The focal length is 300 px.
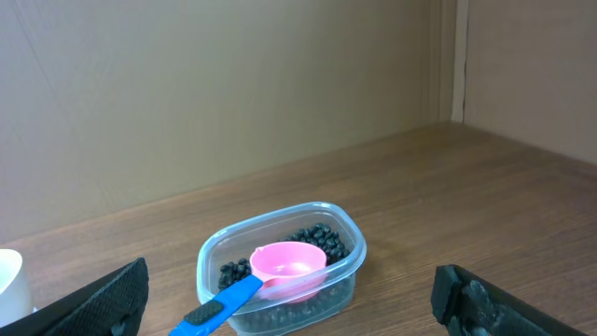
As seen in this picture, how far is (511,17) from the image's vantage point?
52.6 centimetres

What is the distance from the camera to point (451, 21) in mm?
625

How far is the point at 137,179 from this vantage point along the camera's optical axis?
585mm

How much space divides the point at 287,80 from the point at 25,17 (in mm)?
416

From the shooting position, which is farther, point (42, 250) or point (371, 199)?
point (42, 250)

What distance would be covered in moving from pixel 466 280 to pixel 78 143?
0.63m

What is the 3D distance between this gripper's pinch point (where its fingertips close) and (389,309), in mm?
243

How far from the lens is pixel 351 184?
1.727 ft

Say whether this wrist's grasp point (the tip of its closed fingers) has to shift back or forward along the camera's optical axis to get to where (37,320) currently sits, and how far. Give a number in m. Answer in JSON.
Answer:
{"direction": "back", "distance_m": 0.035}

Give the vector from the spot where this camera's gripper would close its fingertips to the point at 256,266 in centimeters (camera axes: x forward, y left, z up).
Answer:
(20.2, 3.8, -6.2)

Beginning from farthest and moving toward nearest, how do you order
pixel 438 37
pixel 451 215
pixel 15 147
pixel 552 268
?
pixel 438 37
pixel 15 147
pixel 451 215
pixel 552 268

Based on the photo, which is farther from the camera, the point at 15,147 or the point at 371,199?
the point at 15,147

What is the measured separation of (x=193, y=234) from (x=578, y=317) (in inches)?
17.92

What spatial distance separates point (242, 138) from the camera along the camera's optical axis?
0.61 metres

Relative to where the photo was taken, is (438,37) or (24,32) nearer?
(24,32)

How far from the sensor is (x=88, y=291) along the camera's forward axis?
0.233ft

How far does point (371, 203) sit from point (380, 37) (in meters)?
0.34

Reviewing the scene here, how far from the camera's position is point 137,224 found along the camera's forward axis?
0.54 m

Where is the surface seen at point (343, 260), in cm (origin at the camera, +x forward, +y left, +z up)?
(26.0, -4.2, -8.0)

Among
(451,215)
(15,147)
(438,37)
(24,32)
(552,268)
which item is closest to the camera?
(552,268)

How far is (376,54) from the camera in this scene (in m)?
0.61

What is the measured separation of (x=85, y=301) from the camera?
0.07 m

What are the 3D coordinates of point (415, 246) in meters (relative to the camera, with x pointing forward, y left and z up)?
(0.363, -0.145, -0.096)

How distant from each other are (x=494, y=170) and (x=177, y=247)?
0.51 m

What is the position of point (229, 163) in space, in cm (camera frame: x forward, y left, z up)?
(62.0, 13.4, 0.7)

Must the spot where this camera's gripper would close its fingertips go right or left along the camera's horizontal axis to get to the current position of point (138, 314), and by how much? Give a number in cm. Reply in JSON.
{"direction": "left", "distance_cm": 4.6}

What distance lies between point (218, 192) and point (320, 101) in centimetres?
27.4
